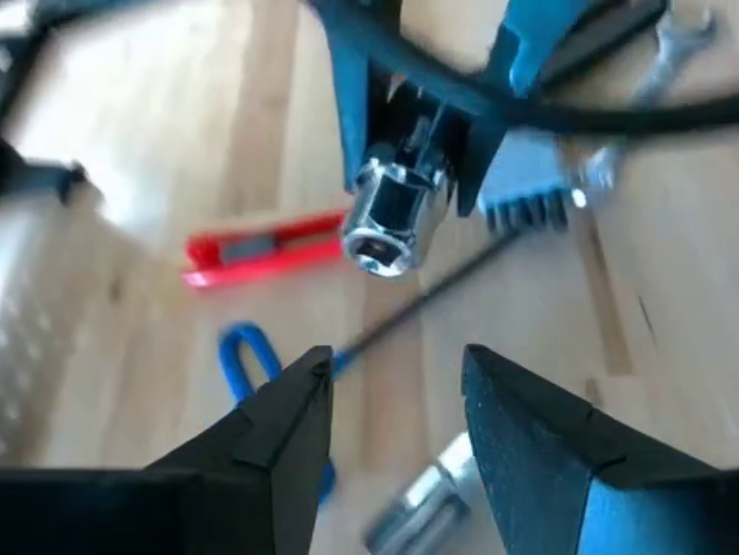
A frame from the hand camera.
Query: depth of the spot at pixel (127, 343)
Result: about 303 mm
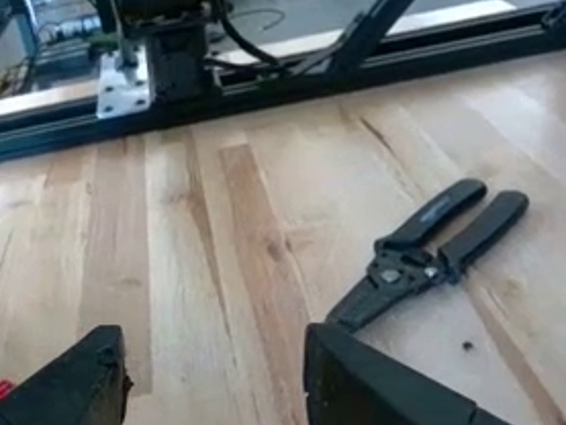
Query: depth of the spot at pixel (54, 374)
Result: about 78 mm
